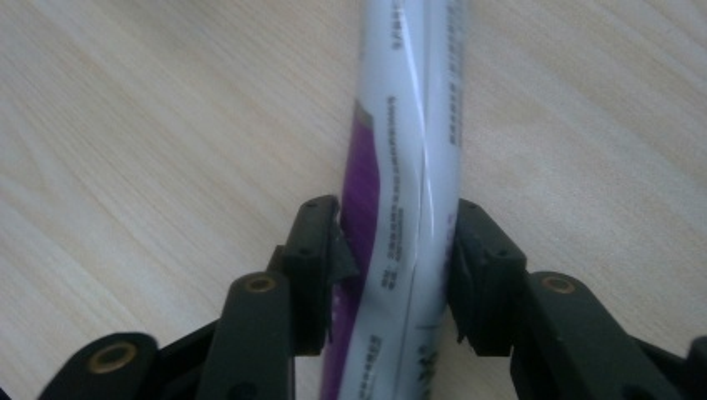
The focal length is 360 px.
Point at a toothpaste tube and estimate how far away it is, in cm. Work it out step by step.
Location: (401, 180)
Edge pixels: (342, 194), (455, 206)
Apparent size = √((455 − 342)² + (206 − 194)²) = 114 px
True size ≈ 2.6 cm
Depth = focal length × true size / apparent size = 360 × 2.6 / 114 = 8.2 cm
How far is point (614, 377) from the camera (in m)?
0.05
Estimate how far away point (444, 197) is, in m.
0.08
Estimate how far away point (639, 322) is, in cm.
11.1
